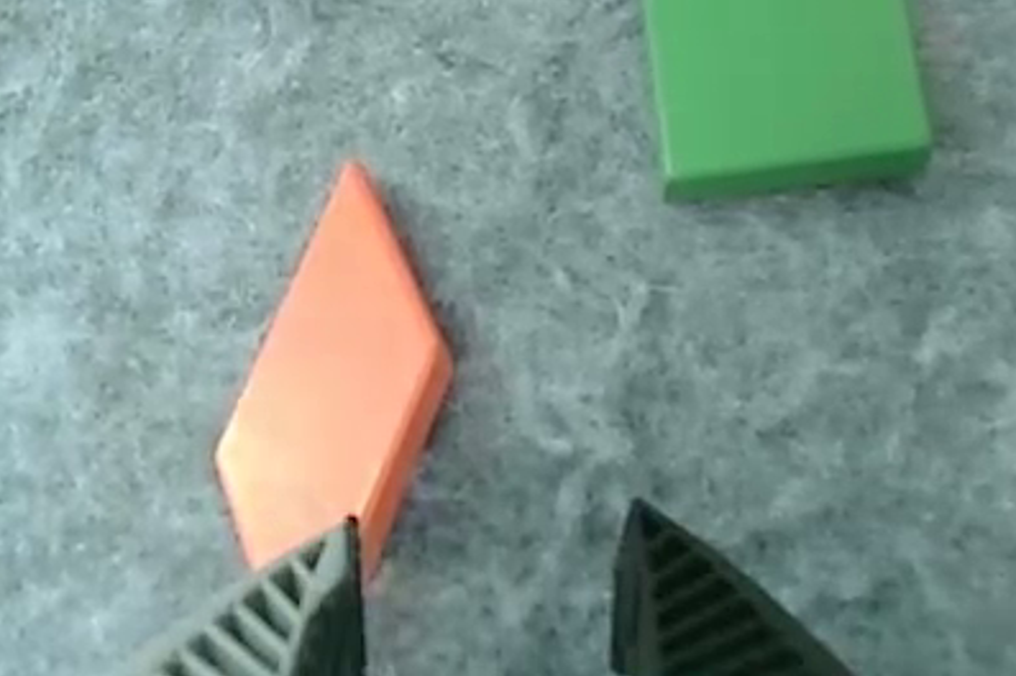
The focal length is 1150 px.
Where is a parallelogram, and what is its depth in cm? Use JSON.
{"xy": [336, 382], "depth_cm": 14.3}
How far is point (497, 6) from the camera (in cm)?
16.3
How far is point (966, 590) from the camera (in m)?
0.134
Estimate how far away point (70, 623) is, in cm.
15.0
